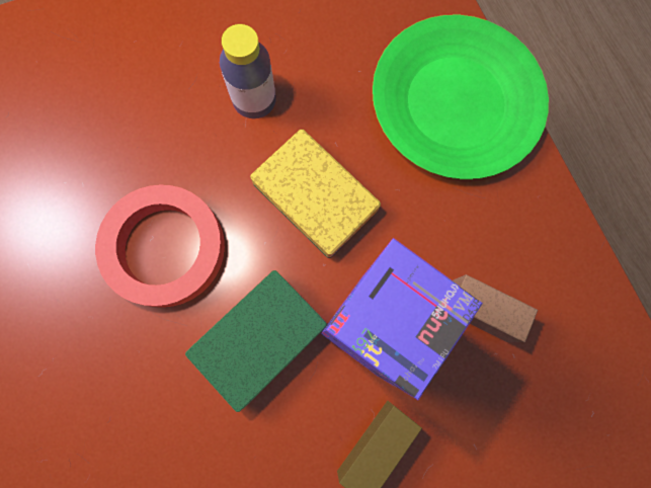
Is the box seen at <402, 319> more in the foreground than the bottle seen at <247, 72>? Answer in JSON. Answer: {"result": true}
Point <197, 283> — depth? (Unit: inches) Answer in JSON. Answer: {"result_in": 18.2}
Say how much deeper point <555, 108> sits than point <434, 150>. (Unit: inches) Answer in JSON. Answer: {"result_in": 33.4}
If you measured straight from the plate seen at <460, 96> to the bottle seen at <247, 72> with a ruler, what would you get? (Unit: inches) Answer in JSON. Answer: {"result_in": 8.9}
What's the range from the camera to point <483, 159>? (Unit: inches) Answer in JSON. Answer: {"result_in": 19.8}
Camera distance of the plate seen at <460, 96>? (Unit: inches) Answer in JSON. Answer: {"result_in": 20.6}
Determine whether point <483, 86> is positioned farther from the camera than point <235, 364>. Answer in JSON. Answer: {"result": true}
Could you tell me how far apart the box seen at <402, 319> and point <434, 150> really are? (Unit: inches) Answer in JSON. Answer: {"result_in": 10.4}
